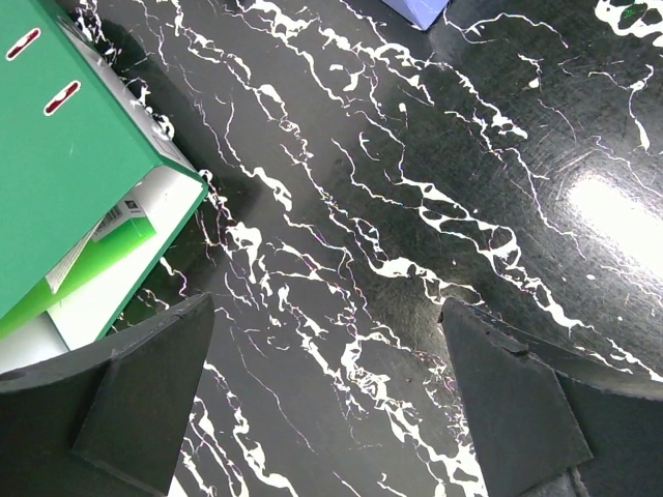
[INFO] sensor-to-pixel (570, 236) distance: 10.3 in
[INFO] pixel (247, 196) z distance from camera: 14.5 in
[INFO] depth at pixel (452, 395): 11.6 in
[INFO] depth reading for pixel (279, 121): 13.8 in
